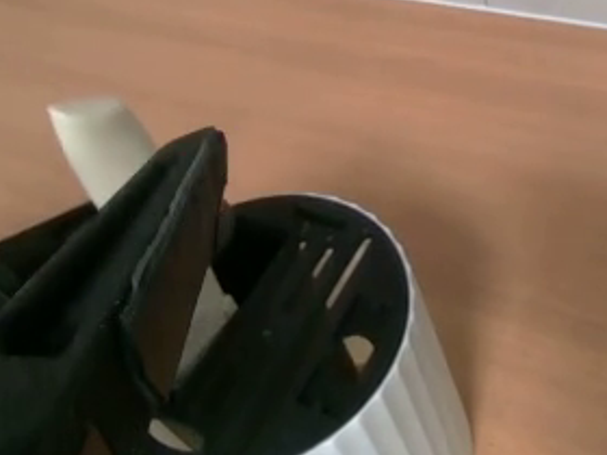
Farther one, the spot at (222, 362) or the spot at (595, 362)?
the spot at (595, 362)
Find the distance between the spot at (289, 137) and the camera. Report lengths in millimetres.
735 mm
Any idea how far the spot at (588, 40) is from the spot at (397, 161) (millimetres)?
226 mm
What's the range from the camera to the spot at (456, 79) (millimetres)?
705 mm
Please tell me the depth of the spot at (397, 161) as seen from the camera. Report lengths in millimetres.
665 mm
